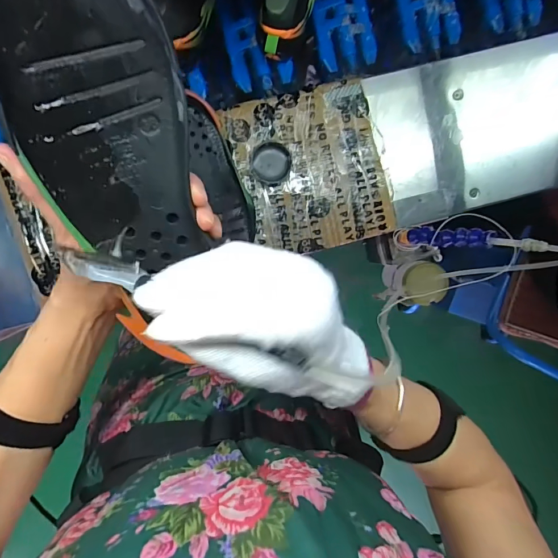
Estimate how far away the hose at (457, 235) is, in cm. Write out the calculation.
Edge pixels: (405, 233), (497, 237)
Actual size ≈ 13.3 cm
Apparent size = √((497 − 405)² + (237 − 233)²) = 92 px
Focal length ≈ 370 px
Distance from the camera = focal length × actual size / apparent size = 370 × 13.3 / 92 = 53.5 cm
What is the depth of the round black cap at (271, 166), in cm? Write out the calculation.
Edge pixels: (271, 141), (271, 185)
Actual size ≈ 6.6 cm
Apparent size = 185 − 141 = 44 px
Distance from the camera = focal length × actual size / apparent size = 370 × 6.6 / 44 = 55.5 cm
